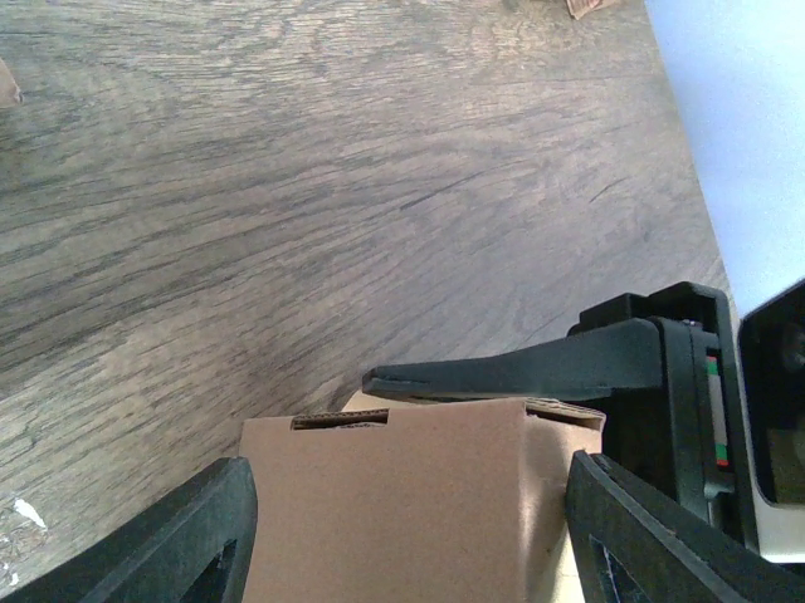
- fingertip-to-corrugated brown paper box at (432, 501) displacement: Right 1 centimeter / down 2 centimeters / forward 1 centimeter.
